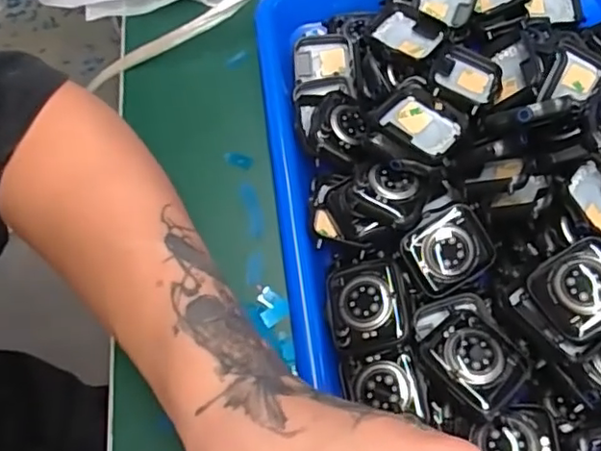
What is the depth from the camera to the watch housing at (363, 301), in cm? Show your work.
Opposite edges: (369, 260), (369, 354)
Real span across the view ≈ 4.3 cm
Apparent span = 354 - 260 = 94 px
Focal length ≈ 590 px
Depth = focal length × real span / apparent span = 590 × 4.3 / 94 = 27.0 cm
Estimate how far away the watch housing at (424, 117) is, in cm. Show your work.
Opposite edges: (386, 100), (453, 148)
Real span across the view ≈ 4.3 cm
Apparent span = √((453 - 386)² + (148 - 100)²) = 82 px
Depth = focal length × real span / apparent span = 590 × 4.3 / 82 = 30.9 cm
